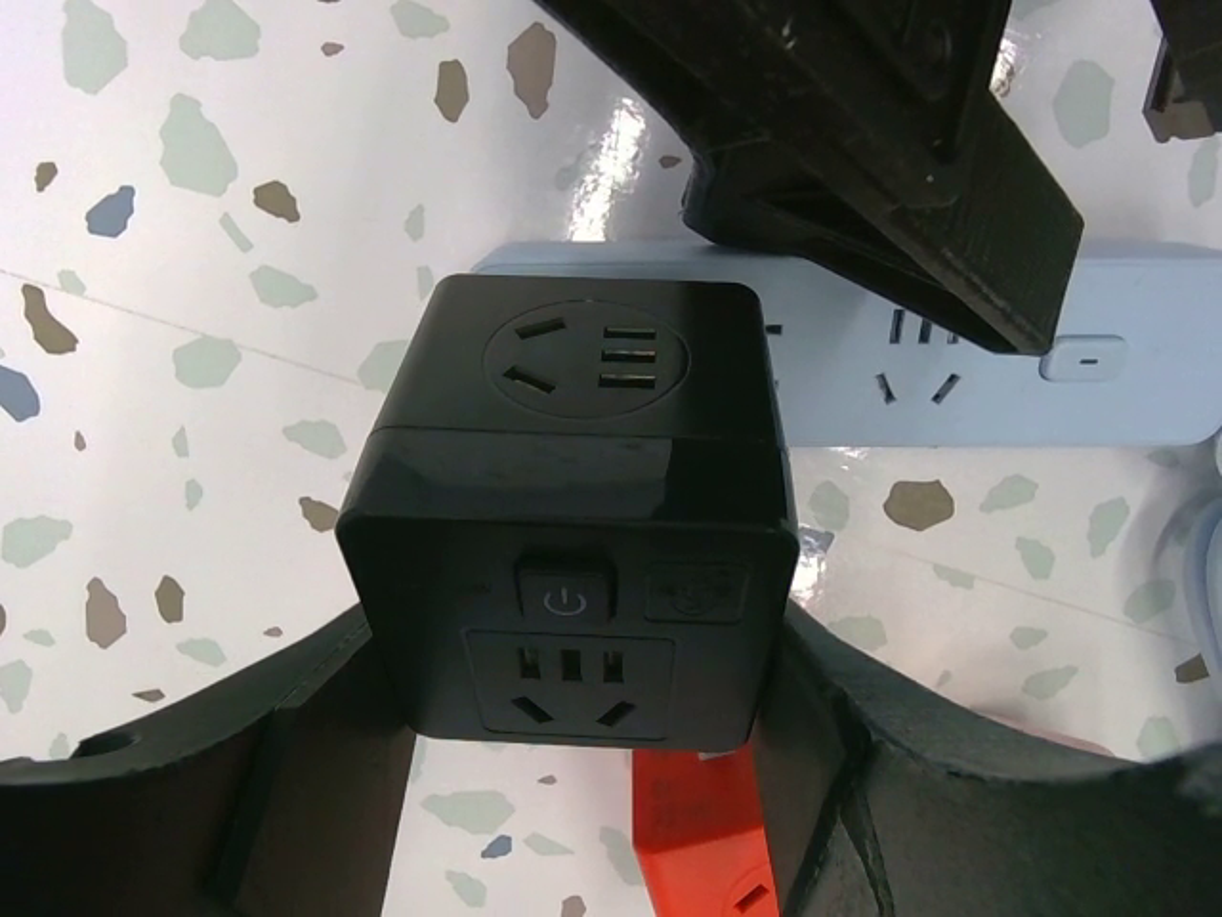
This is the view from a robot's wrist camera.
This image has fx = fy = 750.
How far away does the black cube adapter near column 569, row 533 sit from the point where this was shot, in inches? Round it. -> That's 4 in.
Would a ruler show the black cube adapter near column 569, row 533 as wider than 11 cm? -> nope
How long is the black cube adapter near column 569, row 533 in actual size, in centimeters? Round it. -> close to 8 cm
